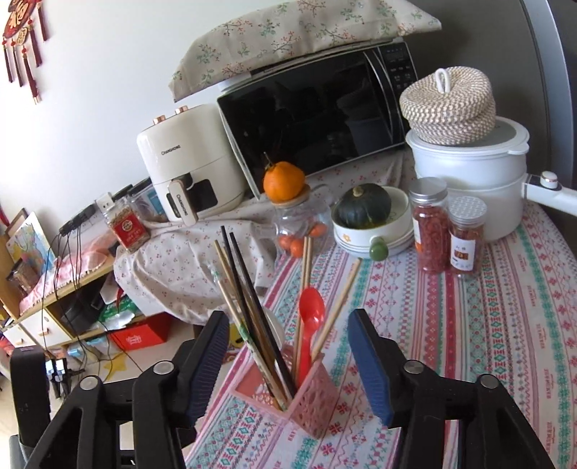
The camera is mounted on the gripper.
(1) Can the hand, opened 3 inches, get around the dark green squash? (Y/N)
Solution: N
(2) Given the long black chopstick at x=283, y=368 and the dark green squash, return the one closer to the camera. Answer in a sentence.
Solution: In this photo, of the long black chopstick at x=283, y=368 and the dark green squash, the one closer to the camera is the long black chopstick.
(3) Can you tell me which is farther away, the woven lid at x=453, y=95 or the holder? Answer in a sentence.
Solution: Of the pair the woven lid at x=453, y=95 and the holder, the one farther out is the woven lid.
